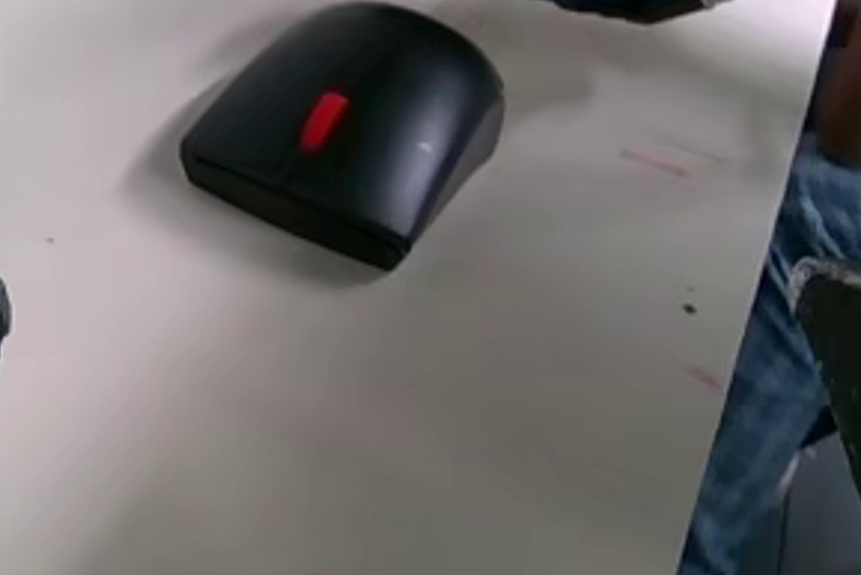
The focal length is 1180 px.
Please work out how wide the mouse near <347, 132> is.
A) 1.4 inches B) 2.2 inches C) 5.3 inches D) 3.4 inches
B
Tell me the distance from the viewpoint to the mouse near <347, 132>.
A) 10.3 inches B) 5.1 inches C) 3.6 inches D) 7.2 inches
A
